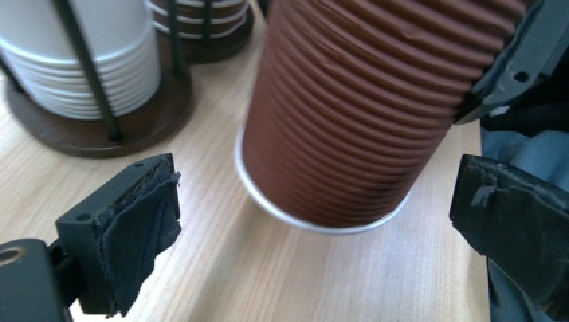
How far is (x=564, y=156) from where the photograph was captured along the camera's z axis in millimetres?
261

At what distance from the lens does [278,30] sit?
0.274 feet

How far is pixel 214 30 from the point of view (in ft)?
0.719

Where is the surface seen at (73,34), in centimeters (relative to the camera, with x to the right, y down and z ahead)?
(-7.8, -4.7, 10.7)

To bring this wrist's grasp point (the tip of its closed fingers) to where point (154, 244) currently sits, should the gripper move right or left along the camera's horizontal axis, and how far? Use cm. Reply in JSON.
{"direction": "left", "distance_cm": 4.5}

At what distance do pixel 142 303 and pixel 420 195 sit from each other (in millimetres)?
198

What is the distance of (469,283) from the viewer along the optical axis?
19.6 centimetres

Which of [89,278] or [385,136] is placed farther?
[385,136]

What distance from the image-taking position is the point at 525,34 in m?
0.073

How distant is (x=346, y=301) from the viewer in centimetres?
17.0

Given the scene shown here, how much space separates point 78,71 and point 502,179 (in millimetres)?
176

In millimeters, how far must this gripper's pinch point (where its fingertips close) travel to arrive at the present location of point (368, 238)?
104

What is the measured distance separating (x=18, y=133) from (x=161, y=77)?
0.089m

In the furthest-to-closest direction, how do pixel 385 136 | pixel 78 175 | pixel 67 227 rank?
pixel 78 175 > pixel 385 136 > pixel 67 227

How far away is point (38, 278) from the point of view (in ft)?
0.164

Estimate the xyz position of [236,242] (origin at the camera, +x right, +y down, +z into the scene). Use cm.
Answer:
(-2.7, 4.8, 17.1)

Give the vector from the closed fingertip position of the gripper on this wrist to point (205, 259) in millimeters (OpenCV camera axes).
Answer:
(-54, 49, 50)

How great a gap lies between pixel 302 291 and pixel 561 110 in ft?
0.987

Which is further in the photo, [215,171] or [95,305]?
[215,171]

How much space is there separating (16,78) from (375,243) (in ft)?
0.775

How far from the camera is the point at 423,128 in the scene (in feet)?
0.270

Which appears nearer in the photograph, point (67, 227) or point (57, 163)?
point (67, 227)

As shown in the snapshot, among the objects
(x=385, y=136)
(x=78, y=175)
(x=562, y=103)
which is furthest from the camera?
(x=562, y=103)

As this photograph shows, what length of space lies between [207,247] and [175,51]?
12.6cm

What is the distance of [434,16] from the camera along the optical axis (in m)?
0.063

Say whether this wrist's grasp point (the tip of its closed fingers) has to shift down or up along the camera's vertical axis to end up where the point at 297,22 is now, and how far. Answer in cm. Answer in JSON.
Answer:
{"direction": "up", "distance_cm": 4.3}

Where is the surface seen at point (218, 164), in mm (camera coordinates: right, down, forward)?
(-43, 3, 193)
